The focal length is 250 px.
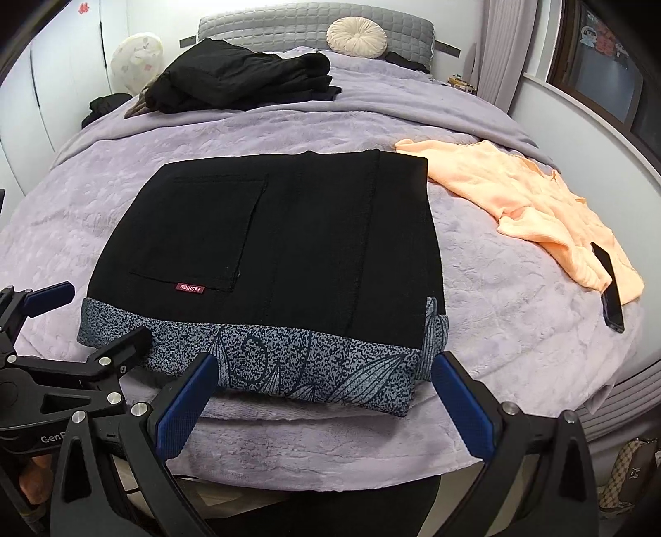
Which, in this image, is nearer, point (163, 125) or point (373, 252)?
point (373, 252)

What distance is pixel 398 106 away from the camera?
0.443 m

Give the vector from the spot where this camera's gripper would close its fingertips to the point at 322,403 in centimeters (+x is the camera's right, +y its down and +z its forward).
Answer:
(-0.2, 4.0, 1.7)

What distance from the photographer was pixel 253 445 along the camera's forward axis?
14.1 centimetres

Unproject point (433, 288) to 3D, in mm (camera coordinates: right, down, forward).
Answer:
(69, 4, 149)

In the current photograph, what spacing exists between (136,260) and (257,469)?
0.586 ft

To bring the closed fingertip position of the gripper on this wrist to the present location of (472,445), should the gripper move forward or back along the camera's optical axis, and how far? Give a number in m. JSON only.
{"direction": "back", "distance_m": 0.066}

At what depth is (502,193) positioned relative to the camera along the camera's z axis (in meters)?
0.258

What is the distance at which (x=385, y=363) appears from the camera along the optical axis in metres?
0.122

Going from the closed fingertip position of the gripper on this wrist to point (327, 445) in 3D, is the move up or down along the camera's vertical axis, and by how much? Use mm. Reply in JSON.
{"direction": "down", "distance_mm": 73}

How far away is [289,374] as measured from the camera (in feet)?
0.426

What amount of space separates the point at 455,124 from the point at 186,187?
0.552 metres

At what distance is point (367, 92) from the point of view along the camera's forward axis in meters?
0.496

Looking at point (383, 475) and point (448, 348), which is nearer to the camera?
point (383, 475)

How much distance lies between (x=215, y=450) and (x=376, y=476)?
11.6cm

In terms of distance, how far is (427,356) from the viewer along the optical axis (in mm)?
130

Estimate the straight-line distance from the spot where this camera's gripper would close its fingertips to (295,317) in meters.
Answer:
0.027

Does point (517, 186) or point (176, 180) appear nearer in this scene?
point (176, 180)

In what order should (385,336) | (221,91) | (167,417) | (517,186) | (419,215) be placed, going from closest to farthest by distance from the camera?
1. (167,417)
2. (385,336)
3. (419,215)
4. (517,186)
5. (221,91)

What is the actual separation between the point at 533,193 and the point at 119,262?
0.558 metres

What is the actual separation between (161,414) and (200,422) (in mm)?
104

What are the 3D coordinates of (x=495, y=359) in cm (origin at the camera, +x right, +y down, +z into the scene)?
(14.0, 6.3, 16.5)

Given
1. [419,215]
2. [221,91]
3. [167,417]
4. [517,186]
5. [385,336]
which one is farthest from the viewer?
[221,91]

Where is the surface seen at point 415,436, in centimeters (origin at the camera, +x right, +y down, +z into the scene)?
(6.5, 10.9, 14.7)

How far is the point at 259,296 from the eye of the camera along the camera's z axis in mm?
150

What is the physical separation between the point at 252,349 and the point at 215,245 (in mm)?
79

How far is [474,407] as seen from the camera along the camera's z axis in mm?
68
